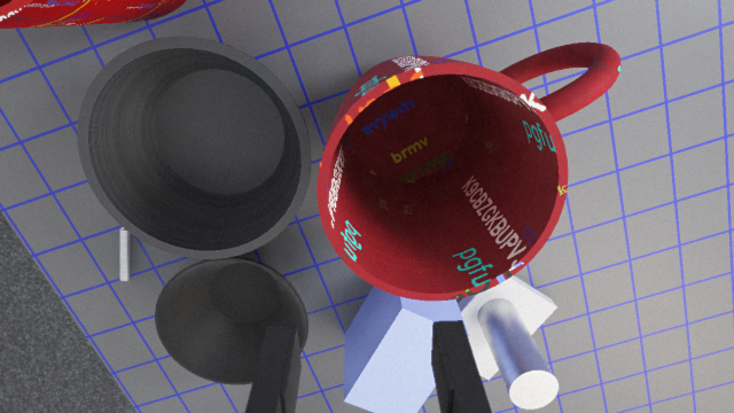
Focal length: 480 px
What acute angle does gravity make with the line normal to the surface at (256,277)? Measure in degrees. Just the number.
0
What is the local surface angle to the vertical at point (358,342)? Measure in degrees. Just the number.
0
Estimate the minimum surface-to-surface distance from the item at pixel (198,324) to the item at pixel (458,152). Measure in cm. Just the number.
5.8
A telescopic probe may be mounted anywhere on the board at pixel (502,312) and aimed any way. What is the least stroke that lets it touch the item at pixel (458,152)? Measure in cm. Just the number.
6.6
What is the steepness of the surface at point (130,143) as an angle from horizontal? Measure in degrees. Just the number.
70
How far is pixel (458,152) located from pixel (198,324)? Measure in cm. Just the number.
17.6
